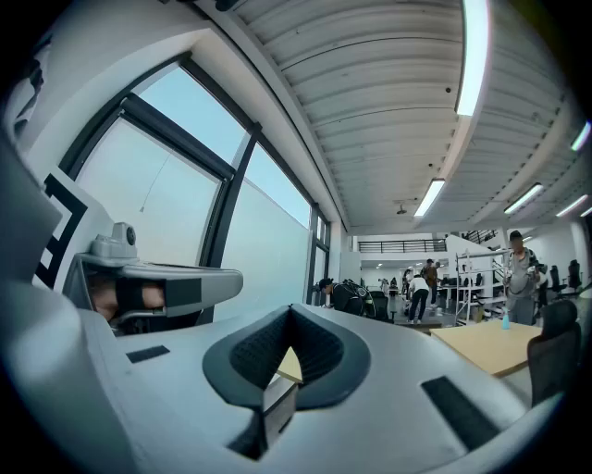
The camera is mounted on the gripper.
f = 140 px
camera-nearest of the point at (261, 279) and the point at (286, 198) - The point at (261, 279)
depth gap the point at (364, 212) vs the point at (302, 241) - 1.1 metres
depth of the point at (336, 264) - 2.9 metres
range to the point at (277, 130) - 1.3 metres
